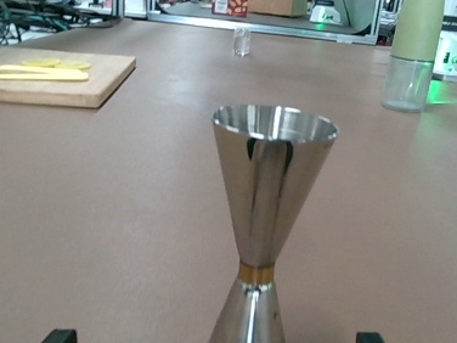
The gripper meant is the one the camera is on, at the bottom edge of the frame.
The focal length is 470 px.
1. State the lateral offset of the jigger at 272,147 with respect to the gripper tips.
The off-center distance of the jigger at 272,147 from the gripper centerline is 1.8 centimetres to the right.
